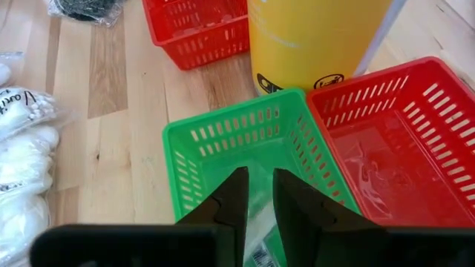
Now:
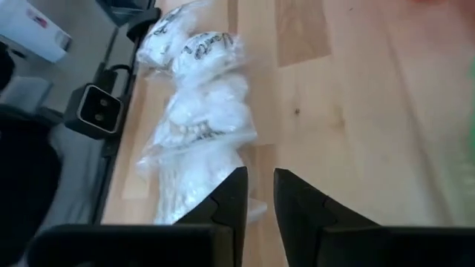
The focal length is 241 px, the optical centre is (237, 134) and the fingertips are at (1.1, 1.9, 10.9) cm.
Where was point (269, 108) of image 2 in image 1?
[76, 155]
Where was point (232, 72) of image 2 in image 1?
[41, 125]
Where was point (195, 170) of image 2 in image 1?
out of view
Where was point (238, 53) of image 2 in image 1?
[45, 109]
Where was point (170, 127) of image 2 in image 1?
out of view
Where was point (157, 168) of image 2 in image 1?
out of view
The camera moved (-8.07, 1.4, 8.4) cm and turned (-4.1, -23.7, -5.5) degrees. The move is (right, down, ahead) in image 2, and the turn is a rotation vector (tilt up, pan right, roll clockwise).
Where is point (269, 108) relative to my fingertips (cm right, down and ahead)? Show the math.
Match in image 1: (76, 155)
Lens distortion: small
Without the rotation = (76, 155) rotated by (4.1, 23.7, 5.5) degrees = (194, 127)
Shift in x = 194 - 269 = -75 px
Pixels from centre = 194 - 237 = -43 px
Depth = (focal length * move right - pixels from centre * move ahead) / shift = (241 * (-8.07) - (-43) * 8.4) / (-75) = (-1944.87 - (-361.2)) / (-75) = -1583.67 / (-75) = 21.1 cm
Right of the camera = (x - centre x) * depth / focal length = (269 - 237) * 21.1 / 241 = 2.8 cm
Down from the camera = (y - centre y) * depth / focal length = (108 - 134) * 21.1 / 241 = -2.3 cm
From the fingertips = (right, down, depth) - fingertips = (2.8, -2.3, 21.1) - (1.1, 1.9, 10.9) = (1.7, -4.2, 10.2) cm
Between the fingers? no
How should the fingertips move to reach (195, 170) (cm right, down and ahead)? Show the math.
Match in image 1: out of view, so can't triangulate
Estimated depth: about 17.8 cm
Right of the camera = (x - centre x) * depth / focal length = (195 - 237) * 17.8 / 241 = -3.1 cm
Down from the camera = (y - centre y) * depth / focal length = (170 - 134) * 17.8 / 241 = 2.7 cm
From the fingertips = (right, down, depth) - fingertips = (-3.1, 2.7, 17.8) - (1.1, 1.9, 10.9) = (-4.2, 0.8, 6.9) cm
Between the fingers? no
